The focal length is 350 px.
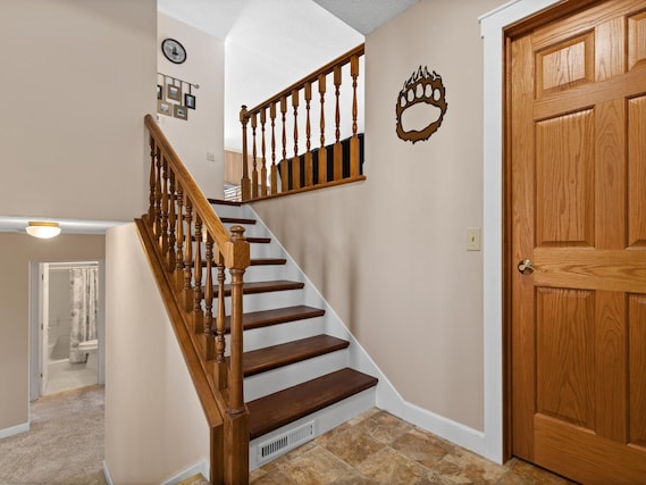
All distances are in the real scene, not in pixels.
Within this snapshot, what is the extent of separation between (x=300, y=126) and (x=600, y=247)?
6188 mm

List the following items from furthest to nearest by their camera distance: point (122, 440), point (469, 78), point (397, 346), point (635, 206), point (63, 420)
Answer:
point (63, 420) > point (122, 440) > point (397, 346) > point (469, 78) > point (635, 206)

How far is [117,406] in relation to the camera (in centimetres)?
299

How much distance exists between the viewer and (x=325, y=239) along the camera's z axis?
257 cm

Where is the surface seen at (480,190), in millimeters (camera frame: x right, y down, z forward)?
(766, -253, 1657)

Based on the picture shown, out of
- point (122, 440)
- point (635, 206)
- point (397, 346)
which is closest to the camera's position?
point (635, 206)

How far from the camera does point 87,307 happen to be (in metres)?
6.87

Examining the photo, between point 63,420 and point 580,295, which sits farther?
point 63,420

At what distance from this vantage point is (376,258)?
2198 mm

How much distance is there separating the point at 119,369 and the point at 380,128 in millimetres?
2761

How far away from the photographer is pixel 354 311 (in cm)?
235

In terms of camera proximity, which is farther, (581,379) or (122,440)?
(122,440)

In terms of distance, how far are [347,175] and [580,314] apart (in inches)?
75.3

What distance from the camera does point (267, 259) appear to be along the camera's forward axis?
288 cm

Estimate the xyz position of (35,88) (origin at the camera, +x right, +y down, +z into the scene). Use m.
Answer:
(-1.50, -0.81, 1.86)

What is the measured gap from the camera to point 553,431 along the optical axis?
4.90ft

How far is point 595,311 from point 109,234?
338 cm

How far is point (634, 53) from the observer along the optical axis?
1301mm

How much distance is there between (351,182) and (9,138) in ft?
6.10

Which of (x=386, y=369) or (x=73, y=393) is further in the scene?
(x=73, y=393)

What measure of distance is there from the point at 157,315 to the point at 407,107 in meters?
1.91

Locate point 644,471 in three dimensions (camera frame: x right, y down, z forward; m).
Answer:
(1.22, 0.87, 1.28)

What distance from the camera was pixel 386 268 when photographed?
6.99 ft
